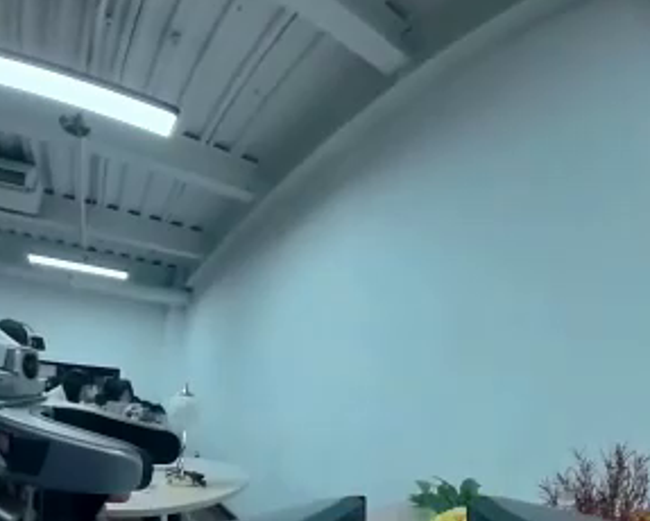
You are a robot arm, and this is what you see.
true distance the surface at (474, 320) to the surface at (372, 259): 0.68 m.
Euclidean distance the surface at (383, 23) to the surface at (141, 84): 1.71 m.
the surface at (349, 259) vs the surface at (474, 320) nearer: The surface at (474, 320).
the surface at (141, 84) depth estimate: 2.33 m.
the surface at (320, 157) camera range: 2.34 m.
the surface at (449, 171) or the surface at (372, 259) in front: The surface at (449, 171).
